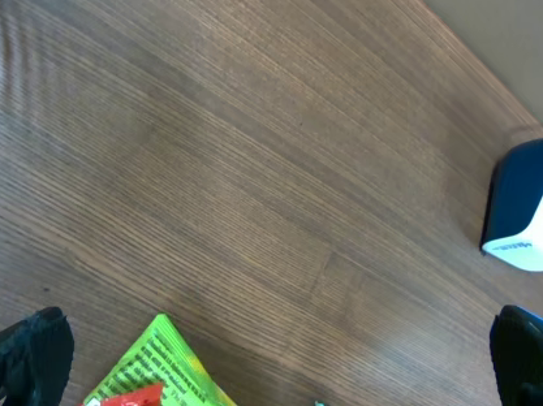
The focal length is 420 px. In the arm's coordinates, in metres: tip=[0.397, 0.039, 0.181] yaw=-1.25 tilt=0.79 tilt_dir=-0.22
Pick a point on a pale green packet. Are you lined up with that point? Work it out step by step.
Pale green packet: at (159, 361)
Where the gripper would land if it went straight down: (139, 288)
Gap right in the picture ≈ 0.008 m
Gap up in the picture ≈ -0.037 m
Picture right, in the arm's axes = (cos(yaw), sin(yaw)) = (cos(-1.25), sin(-1.25)) = (0.315, -0.949)
Picture up, in the arm's axes = (-sin(yaw), cos(yaw)) = (0.949, 0.315)
Move = gap right * picture right + gap up * picture up = 0.008 * (0.315, -0.949) + (-0.037) * (0.949, 0.315) = (-0.033, -0.019) m
Target = tip + move = (0.397, 0.039) + (-0.033, -0.019) = (0.364, 0.020) m
Length of the move = sqrt((-0.033)^2 + (-0.019)^2) = 0.038 m
Lined up (within 0.02 m)? 0.038 >= 0.02, so no
